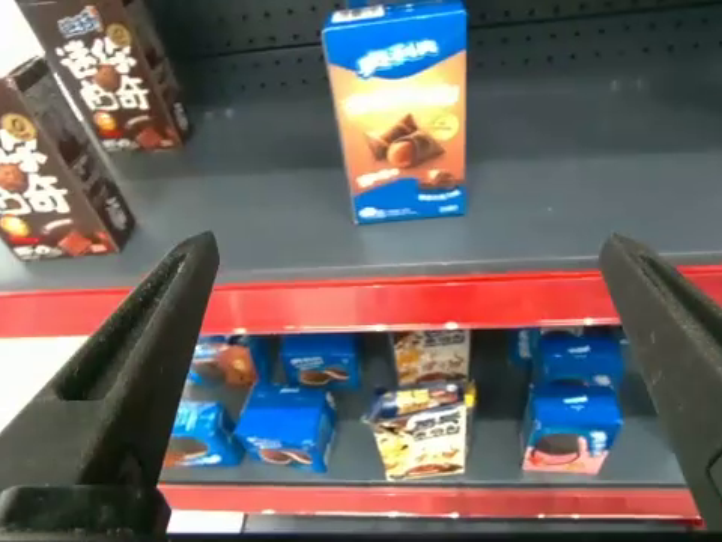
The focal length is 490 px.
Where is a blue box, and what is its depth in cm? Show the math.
Location: (397, 112)
Edges: (335, 114), (465, 109)
Size in the image = √((465 - 335)² + (114 - 109)²) = 130 px
Actual size ≈ 8.5 cm
Depth = focal length × actual size / size in the image = 490 × 8.5 / 130 = 32.0 cm
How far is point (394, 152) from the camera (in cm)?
34.4
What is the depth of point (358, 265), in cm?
35.9
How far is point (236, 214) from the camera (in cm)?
42.2
